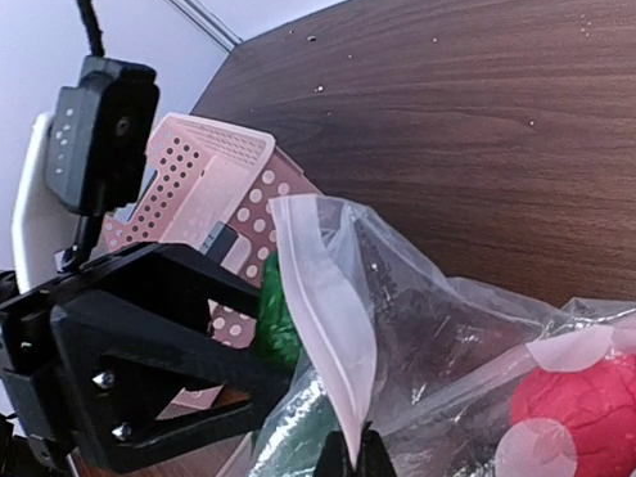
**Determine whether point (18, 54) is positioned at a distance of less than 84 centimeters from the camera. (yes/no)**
yes

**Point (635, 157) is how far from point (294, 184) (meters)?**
roughly 0.207 meters

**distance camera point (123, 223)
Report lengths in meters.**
roughly 0.497 meters

